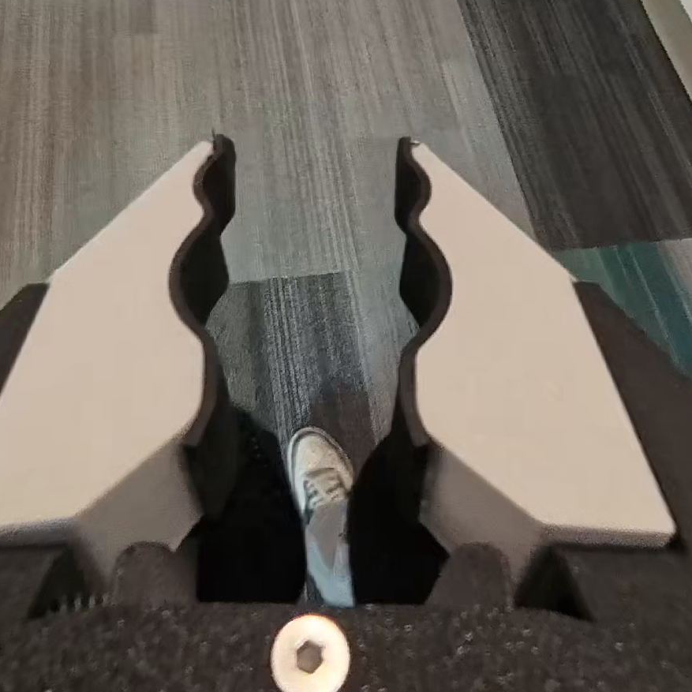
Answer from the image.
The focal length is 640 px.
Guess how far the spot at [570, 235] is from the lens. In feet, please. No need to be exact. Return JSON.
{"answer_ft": 5}
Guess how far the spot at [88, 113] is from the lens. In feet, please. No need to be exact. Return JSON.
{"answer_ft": 4}
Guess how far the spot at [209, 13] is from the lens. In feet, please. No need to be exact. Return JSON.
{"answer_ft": 5}
